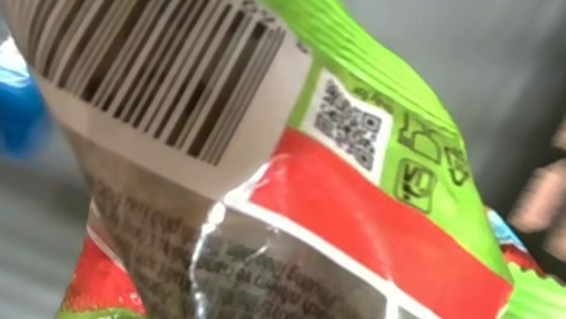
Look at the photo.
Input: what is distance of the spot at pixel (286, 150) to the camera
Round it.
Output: ~0.07 metres
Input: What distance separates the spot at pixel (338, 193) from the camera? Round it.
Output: ~0.07 metres
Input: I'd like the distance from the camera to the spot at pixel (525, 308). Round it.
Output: ~0.10 metres
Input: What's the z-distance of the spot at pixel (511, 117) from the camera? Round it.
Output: ~0.25 metres
